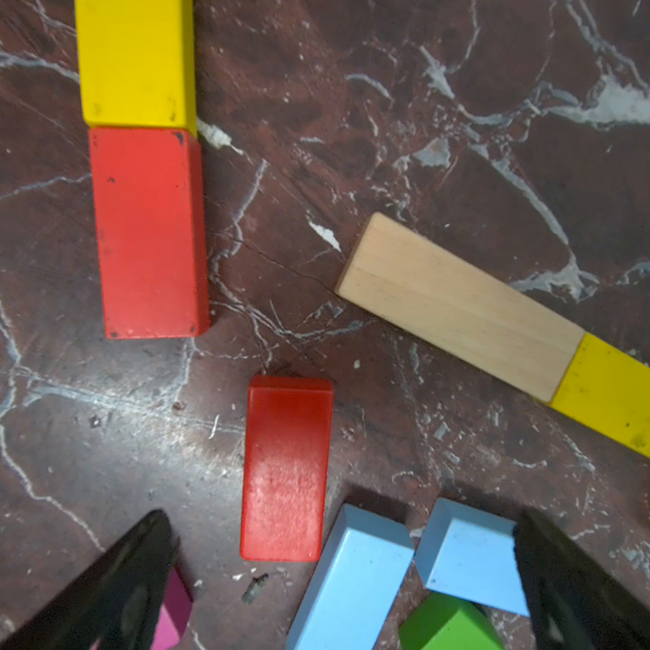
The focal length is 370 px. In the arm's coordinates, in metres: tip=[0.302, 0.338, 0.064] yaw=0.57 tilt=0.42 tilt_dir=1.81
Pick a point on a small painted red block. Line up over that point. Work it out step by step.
Small painted red block: pixel (290, 404)
Where the gripper would land: (329, 462)
Error right in the picture ≈ -0.014 m
Error up in the picture ≈ 0.021 m
Picture right, in the arm's axes = (cos(yaw), sin(yaw)) = (cos(0.57), sin(0.57)) = (0.842, 0.540)
Picture up, in the arm's axes = (-sin(yaw), cos(yaw)) = (-0.540, 0.842)
Move = error right × picture right + error up × picture up = -0.014 × (0.842, 0.540) + 0.021 × (-0.540, 0.842) = (-0.023, 0.010) m
New position = tip + move = (0.302, 0.338) + (-0.023, 0.010) = (0.279, 0.348) m
Distance to move = √((-0.023)² + 0.010²) = 0.025 m
Already lined up (within 0.02 m)? 0.025 ≥ 0.02, so no
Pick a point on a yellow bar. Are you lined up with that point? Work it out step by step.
Yellow bar: pixel (611, 394)
Where the gripper would land: (329, 462)
Error right in the picture ≈ 0.109 m
Error up in the picture ≈ 0.022 m
Picture right, in the arm's axes = (cos(yaw), sin(yaw)) = (cos(0.57), sin(0.57)) = (0.842, 0.540)
Picture up, in the arm's axes = (-sin(yaw), cos(yaw)) = (-0.540, 0.842)
Move = error right × picture right + error up × picture up = 0.109 × (0.842, 0.540) + 0.022 × (-0.540, 0.842) = (0.080, 0.077) m
New position = tip + move = (0.302, 0.338) + (0.080, 0.077) = (0.382, 0.415) m
Distance to move = √(0.080² + 0.077²) = 0.111 m
Lined up (within 0.02 m)? 0.111 ≥ 0.02, so no
